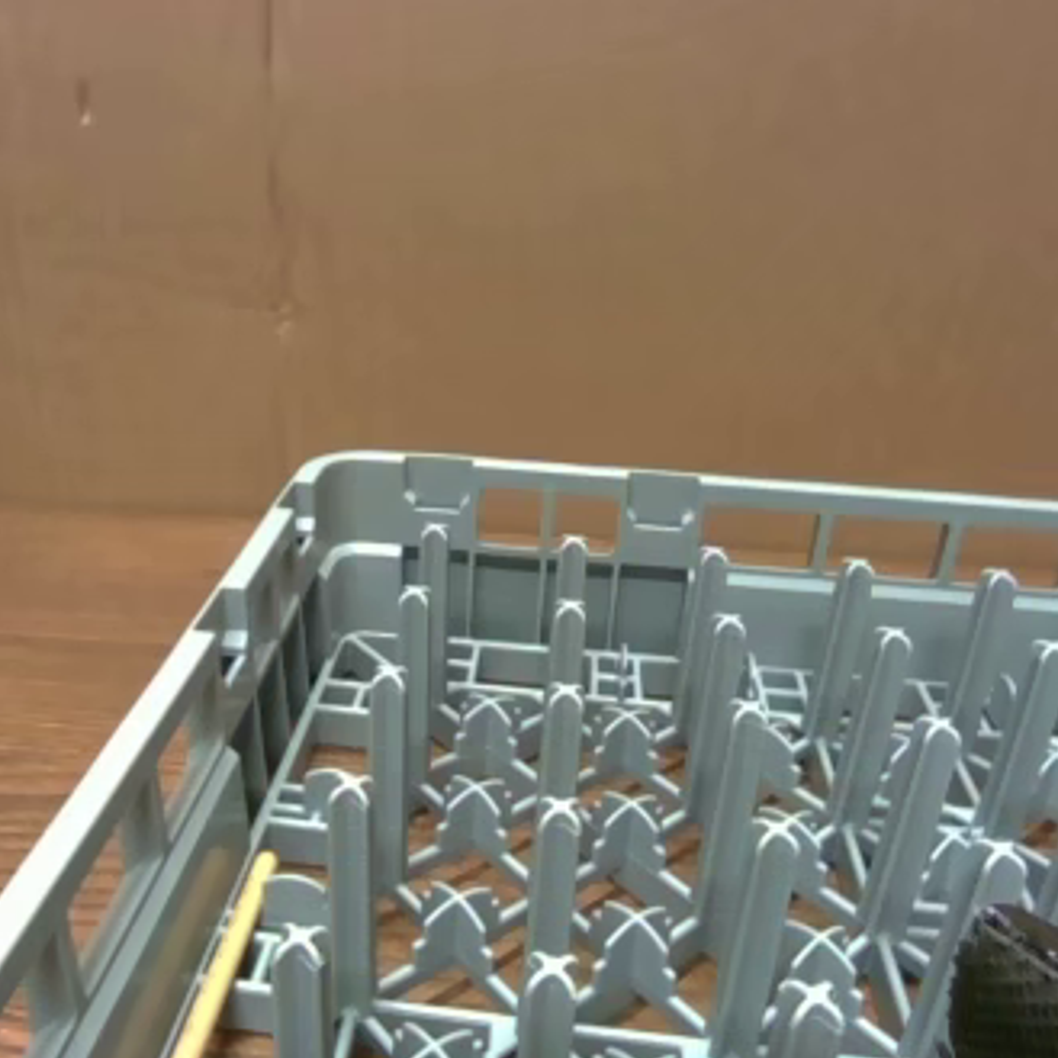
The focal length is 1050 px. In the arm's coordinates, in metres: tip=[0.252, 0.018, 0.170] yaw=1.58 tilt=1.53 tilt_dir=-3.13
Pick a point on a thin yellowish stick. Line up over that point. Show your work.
Thin yellowish stick: at (210, 992)
Where the gripper would land: below the image
Gap right in the image: about -0.063 m
Gap up in the image: about 0.134 m
Image right, in the arm's axes = (cos(yaw), sin(yaw)) = (cos(1.58), sin(1.58)) = (-0.009, 1.000)
Image up, in the arm's axes = (-sin(yaw), cos(yaw)) = (-1.000, -0.009)
Move = gap right * image right + gap up * image up = -0.063 * (-0.009, 1.000) + 0.134 * (-1.000, -0.009) = (-0.133, -0.064) m
Goal = tip + move = (0.252, 0.018) + (-0.133, -0.064) = (0.119, -0.046) m
Distance to move = sqrt((-0.133)^2 + (-0.064)^2) = 0.148 m
Lined up before the move (within 0.02 m)? 0.148 >= 0.02, so no
